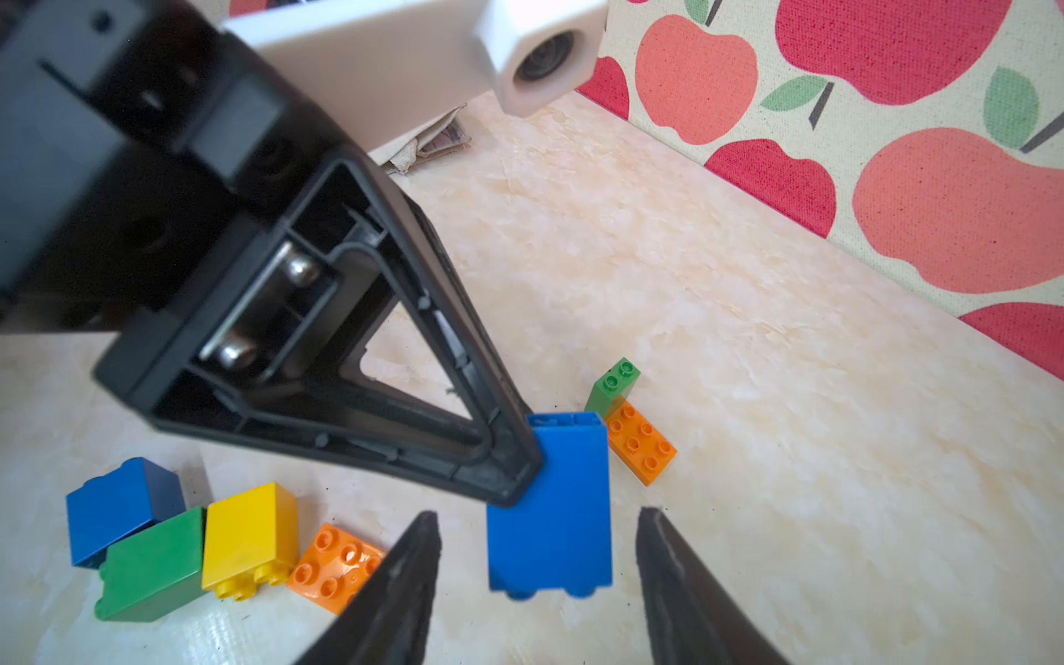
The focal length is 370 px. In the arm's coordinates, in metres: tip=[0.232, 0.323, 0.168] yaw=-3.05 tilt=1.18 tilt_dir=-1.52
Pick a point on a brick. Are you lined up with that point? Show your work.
Brick: pixel (550, 506)
Where the gripper would land if it went straight down: (536, 533)
Offset right in the picture ≈ 0.002 m
Offset up in the picture ≈ 0.002 m
Picture right, in the arm's axes = (cos(yaw), sin(yaw)) = (cos(-3.05), sin(-3.05)) = (-0.996, -0.091)
Picture up, in the arm's axes = (-sin(yaw), cos(yaw)) = (0.091, -0.996)
Move = offset right * picture right + offset up * picture up = 0.002 * (-0.996, -0.091) + 0.002 * (0.091, -0.996) = (-0.002, -0.002) m
New position = tip + move = (0.232, 0.323) + (-0.002, -0.002) = (0.230, 0.321) m
Length of the move = sqrt((-0.002)^2 + (-0.002)^2) = 0.003 m
Lined up (within 0.02 m)? 0.003 < 0.02, so yes
